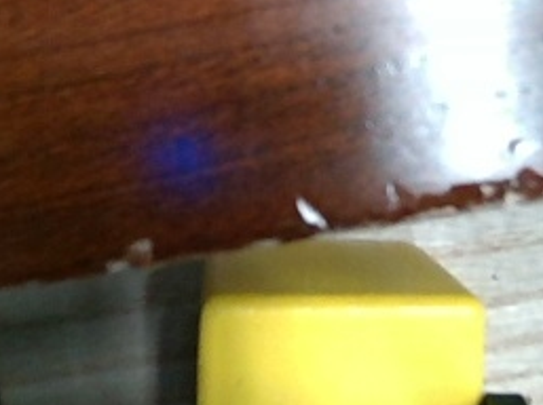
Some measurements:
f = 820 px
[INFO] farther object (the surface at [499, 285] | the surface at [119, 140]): the surface at [499, 285]
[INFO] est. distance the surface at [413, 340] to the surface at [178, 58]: 2.8 in
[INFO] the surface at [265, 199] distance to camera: 4.0 in
